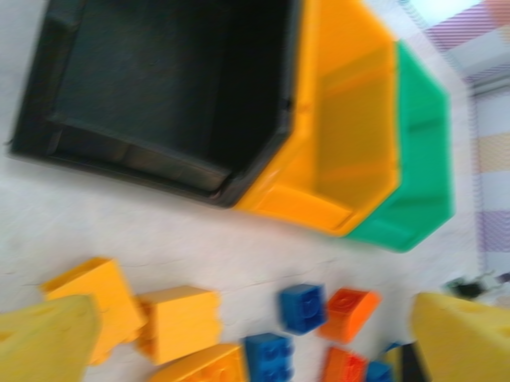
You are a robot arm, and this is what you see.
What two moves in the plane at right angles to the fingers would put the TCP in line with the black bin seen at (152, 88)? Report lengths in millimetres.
66 left and 43 up
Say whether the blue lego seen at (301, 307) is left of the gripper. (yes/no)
No
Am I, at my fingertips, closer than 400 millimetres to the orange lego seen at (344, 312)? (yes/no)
Yes
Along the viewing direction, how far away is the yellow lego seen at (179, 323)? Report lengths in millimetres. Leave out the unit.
171
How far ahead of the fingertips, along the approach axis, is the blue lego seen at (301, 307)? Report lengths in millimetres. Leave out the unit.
115
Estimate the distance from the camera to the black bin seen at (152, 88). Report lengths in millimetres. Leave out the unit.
209
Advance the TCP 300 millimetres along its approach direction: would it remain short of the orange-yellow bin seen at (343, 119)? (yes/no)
No
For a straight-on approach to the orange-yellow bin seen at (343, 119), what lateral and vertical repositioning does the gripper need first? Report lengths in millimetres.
87 right and 4 up
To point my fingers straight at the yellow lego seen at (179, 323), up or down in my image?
down
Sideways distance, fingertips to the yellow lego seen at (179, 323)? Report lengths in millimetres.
40 left
